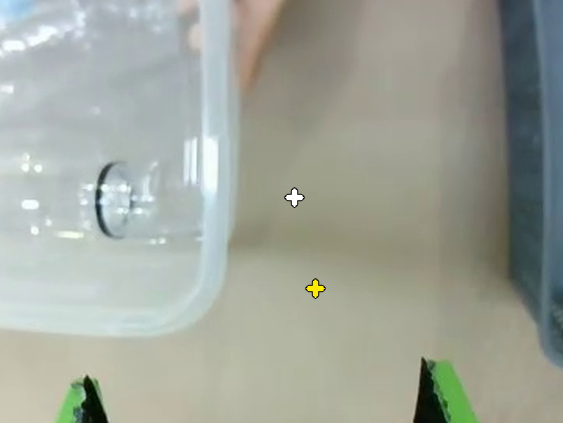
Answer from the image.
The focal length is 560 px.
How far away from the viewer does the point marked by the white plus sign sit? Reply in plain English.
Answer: 16.3 inches, roughly.
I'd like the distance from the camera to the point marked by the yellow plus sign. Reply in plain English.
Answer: 16.4 inches.
